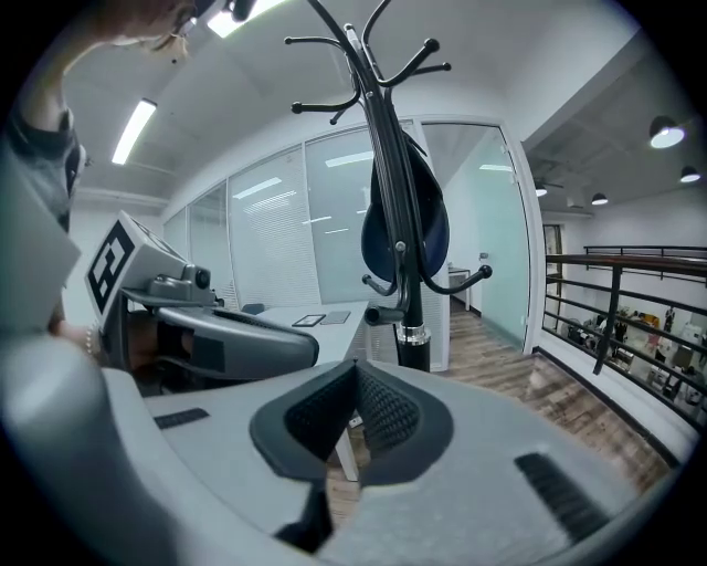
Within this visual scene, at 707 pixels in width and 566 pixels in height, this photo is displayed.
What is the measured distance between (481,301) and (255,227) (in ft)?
10.15

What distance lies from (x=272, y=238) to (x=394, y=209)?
5.382 feet

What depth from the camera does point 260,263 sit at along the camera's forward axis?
1.59 m

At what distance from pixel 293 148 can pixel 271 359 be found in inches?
78.73

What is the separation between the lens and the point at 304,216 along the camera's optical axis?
1.45 metres

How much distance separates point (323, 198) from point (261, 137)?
1.23 metres

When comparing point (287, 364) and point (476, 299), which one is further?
point (476, 299)

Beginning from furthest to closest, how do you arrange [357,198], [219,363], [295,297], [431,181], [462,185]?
[462,185] > [295,297] > [357,198] > [431,181] > [219,363]

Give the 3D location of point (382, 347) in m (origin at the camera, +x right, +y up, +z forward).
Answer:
(0.227, -0.612, 1.372)

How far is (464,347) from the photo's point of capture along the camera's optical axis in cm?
157.9

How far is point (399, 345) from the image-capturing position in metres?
0.23

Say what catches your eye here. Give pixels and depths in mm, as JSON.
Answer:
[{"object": "hanging umbrella", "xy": [434, 231], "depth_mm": 234}, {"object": "rack", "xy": [392, 188], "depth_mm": 194}]

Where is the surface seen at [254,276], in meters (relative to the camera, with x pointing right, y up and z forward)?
(-1.098, 0.007, 1.619)

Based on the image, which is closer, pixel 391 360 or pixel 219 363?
pixel 219 363

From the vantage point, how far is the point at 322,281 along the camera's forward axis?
1.48 meters

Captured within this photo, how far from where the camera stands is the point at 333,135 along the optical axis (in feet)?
4.29

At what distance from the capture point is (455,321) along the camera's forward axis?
7.451 feet

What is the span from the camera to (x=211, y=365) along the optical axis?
70 mm
